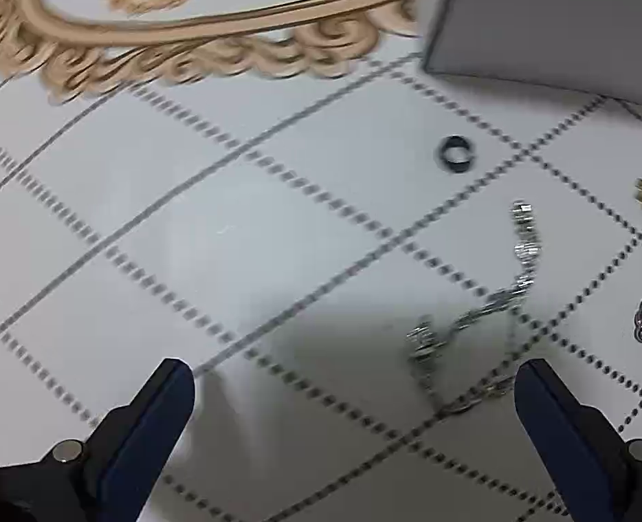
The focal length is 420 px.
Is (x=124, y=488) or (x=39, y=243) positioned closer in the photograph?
(x=124, y=488)

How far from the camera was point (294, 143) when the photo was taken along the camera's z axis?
145 mm

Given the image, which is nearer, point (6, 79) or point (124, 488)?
point (124, 488)

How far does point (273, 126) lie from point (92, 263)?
8.3 centimetres

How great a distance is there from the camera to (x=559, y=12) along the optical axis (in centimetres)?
10.2

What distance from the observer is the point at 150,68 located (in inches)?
5.95

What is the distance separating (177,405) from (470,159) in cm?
12.6

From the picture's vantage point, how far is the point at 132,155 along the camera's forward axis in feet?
0.48

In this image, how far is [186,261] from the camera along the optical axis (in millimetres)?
139

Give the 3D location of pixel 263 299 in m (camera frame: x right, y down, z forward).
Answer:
(-0.019, 0.013, 0.137)

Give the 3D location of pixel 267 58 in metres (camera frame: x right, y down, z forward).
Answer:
(-0.022, -0.078, 0.151)

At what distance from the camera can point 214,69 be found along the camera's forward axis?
0.493 feet

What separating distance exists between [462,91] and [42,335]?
7.38 inches

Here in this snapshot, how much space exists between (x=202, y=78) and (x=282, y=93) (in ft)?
0.11

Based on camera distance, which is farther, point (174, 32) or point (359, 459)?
point (174, 32)

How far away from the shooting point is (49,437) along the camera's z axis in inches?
5.06

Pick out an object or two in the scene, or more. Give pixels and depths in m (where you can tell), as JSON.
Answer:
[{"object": "white cardboard box", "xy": [590, 30], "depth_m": 0.107}, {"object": "black ring", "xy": [458, 154]}, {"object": "thin silver chain", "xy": [526, 249]}]

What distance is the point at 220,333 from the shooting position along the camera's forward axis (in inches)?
5.31
